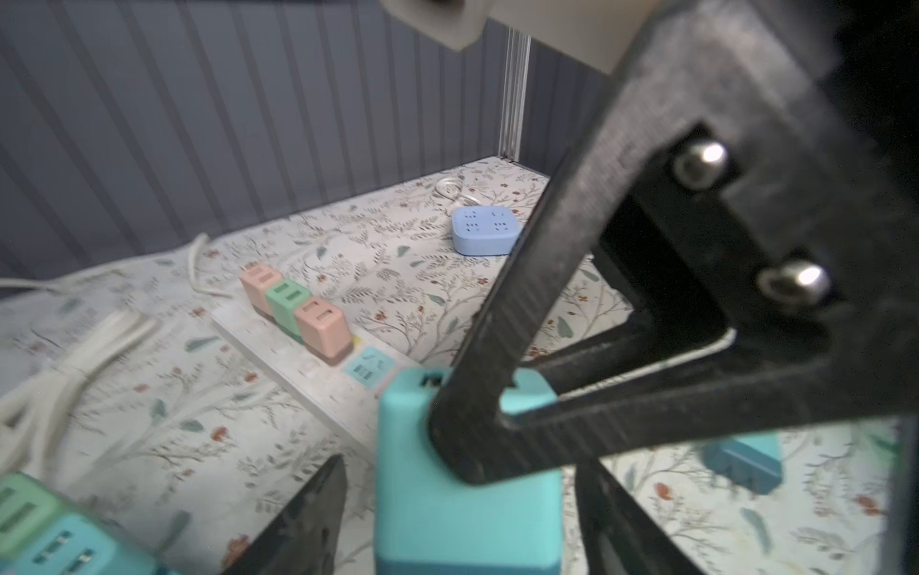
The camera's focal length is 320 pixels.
**Question:** Output the position of the plug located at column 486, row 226 minus the position of the fingertips, along camera axes x right, y down, z forward, in cm.
**Answer:** (3.9, -13.4, 37.8)

**Question:** In cm, what is the displacement from the camera's optical center to the white power strip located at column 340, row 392? Use the axes x right, y down, z forward.
**Answer:** (-9.9, 8.0, 26.5)

